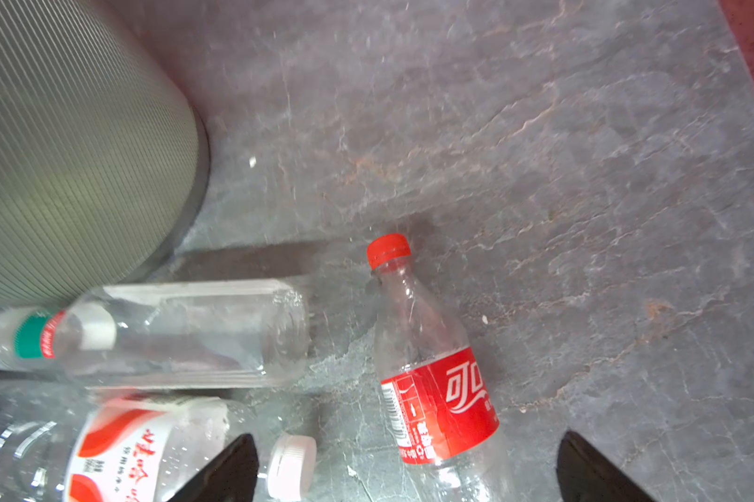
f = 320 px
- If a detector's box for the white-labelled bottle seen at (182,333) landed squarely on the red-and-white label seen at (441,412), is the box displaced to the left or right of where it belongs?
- right
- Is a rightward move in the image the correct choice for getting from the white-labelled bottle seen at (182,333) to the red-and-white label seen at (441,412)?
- yes
